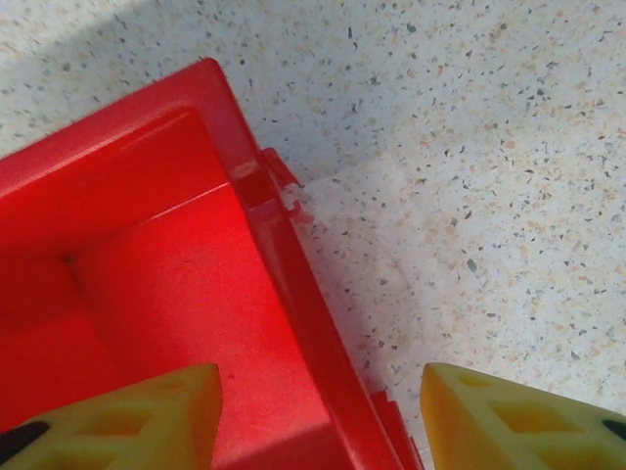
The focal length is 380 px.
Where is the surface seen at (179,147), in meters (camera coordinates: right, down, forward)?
(-0.040, -0.027, 0.113)

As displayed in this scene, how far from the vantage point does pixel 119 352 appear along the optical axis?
0.171 m

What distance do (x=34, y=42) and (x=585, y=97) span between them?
24.9cm

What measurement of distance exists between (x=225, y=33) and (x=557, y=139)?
0.499ft

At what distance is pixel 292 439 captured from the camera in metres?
0.167

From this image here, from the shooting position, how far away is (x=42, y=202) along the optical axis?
4.24 inches

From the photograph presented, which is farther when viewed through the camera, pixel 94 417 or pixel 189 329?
pixel 189 329

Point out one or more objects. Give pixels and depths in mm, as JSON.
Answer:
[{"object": "red bin", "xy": [148, 255], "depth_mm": 171}, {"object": "table", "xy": [489, 176], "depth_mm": 163}]

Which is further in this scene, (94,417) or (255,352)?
(255,352)

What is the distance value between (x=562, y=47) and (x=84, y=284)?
233mm

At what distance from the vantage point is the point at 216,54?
172 mm

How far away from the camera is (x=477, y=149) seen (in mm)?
163

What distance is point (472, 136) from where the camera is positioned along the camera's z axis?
16.4 centimetres

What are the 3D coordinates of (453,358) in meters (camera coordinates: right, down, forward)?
(0.060, 0.051, 0.164)

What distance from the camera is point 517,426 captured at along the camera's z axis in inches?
2.82

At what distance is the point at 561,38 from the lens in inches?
6.34

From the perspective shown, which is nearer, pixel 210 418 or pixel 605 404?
pixel 210 418

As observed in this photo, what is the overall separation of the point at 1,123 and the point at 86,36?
5.8cm
